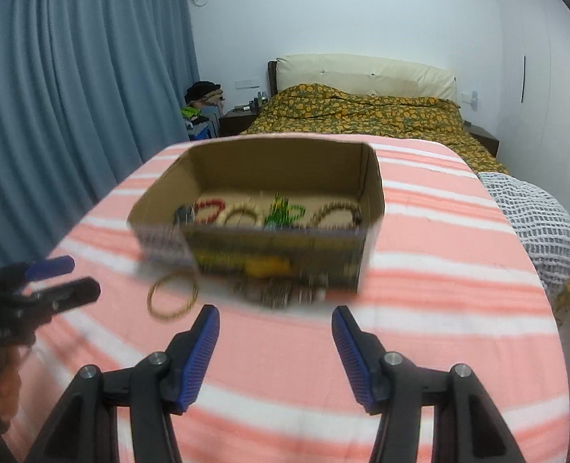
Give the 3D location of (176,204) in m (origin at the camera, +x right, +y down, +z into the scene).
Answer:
(-0.174, -0.044, 0.373)

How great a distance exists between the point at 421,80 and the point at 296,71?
1.125 m

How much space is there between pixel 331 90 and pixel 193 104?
129.6 cm

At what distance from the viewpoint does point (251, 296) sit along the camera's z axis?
0.868 feet

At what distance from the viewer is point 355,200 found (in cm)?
37.9

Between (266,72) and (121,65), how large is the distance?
1399mm

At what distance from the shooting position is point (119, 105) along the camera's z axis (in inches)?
49.70

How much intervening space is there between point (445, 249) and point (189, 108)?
2.340 metres

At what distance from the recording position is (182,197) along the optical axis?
15.24 inches

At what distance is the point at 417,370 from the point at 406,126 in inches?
76.55

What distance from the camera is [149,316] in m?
0.250

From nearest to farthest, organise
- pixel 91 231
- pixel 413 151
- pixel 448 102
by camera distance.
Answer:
1. pixel 91 231
2. pixel 413 151
3. pixel 448 102

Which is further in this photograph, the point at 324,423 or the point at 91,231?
the point at 91,231

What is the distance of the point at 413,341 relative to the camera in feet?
0.669

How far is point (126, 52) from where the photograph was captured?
1146mm

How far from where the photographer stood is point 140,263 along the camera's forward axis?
1.054ft

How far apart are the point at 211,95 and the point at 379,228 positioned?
2.517m

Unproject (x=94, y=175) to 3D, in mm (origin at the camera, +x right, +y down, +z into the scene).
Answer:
(-1161, -363, 1176)

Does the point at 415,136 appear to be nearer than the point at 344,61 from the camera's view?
Yes

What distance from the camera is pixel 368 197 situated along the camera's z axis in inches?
12.78

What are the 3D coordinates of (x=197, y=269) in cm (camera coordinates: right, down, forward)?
(-10.7, 4.6, 29.0)

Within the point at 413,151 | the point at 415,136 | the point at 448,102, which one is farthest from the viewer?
the point at 448,102
